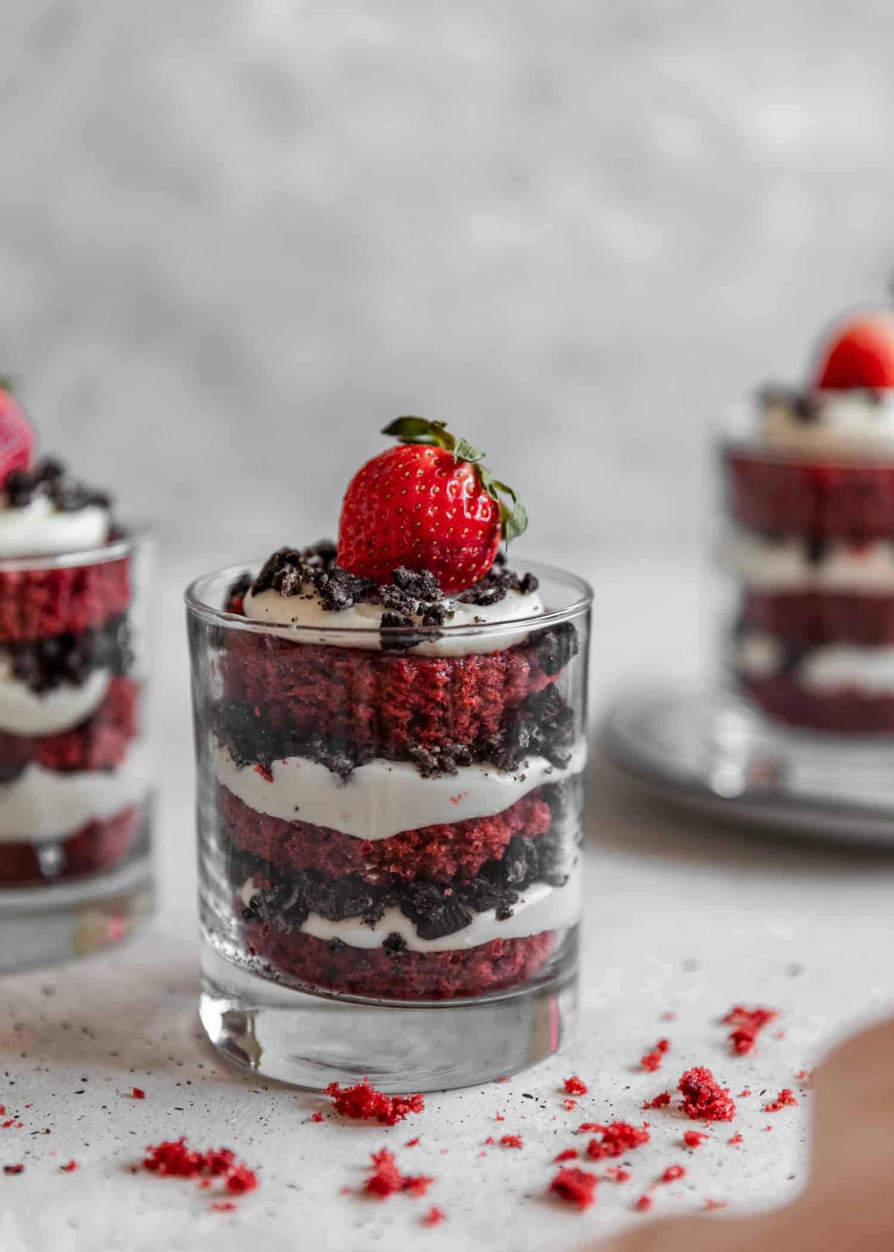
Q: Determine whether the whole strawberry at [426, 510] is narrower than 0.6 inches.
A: no
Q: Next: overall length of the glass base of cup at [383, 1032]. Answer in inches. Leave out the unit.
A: 2.9
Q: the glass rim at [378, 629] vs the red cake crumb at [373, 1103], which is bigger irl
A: glass rim
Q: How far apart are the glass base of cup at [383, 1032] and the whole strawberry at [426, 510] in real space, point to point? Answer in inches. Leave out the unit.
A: 4.1
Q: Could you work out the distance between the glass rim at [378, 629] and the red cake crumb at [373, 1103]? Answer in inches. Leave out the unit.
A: 3.7
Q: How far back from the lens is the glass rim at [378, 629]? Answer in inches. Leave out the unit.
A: 16.6
